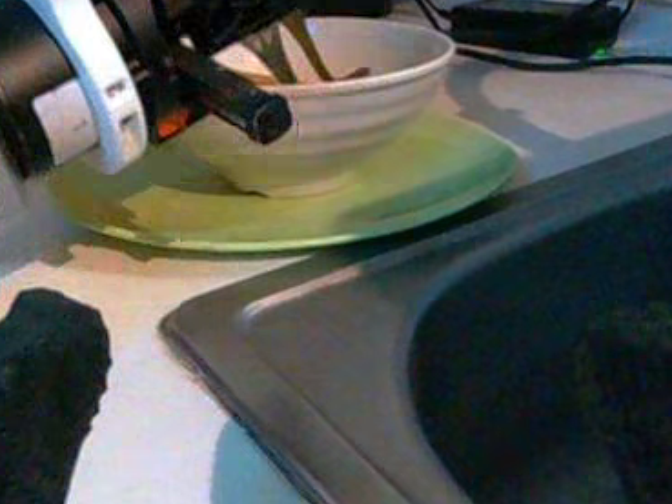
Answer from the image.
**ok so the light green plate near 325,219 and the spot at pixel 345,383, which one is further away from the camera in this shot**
The light green plate near 325,219

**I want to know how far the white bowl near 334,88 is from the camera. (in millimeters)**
288 millimeters

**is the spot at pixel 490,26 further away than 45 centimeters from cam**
Yep

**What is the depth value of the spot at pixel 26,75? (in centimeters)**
19.1 centimeters

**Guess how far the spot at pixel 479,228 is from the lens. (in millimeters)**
326 millimeters

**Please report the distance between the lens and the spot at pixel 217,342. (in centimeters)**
25.3 centimeters

